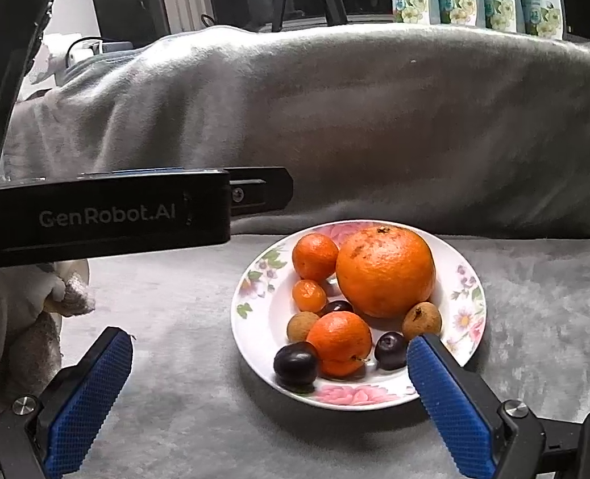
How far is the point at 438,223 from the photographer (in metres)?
0.323

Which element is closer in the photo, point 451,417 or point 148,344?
point 451,417

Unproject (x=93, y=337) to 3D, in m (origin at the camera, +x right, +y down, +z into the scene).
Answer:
(-0.176, 0.088, 0.264)

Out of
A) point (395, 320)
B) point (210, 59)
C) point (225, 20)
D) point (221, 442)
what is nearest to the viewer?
point (221, 442)

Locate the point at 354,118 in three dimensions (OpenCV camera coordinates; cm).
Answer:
(5.2, -10.3, 28.5)

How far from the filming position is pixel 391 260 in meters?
0.220

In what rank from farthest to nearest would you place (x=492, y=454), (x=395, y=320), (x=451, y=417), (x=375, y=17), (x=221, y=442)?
(x=375, y=17), (x=395, y=320), (x=221, y=442), (x=451, y=417), (x=492, y=454)

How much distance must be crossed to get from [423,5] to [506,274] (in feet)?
1.080

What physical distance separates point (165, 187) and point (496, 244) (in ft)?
1.029

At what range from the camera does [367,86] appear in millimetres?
268

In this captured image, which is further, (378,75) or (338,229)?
(338,229)

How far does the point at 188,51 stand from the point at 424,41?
0.701 ft

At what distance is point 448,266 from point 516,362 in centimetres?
9.3

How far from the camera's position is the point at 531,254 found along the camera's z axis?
0.276m

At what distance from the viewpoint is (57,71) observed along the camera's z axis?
34.3 centimetres

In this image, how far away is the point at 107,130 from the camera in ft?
1.094

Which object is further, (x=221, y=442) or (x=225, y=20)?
(x=225, y=20)

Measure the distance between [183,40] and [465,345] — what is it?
1.187 ft

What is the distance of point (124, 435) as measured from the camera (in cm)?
18.6

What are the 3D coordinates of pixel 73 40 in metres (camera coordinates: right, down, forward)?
(-0.284, -0.261, 0.334)

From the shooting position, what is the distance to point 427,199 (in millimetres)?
314

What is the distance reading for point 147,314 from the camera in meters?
0.283

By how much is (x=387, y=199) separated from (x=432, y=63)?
136 mm
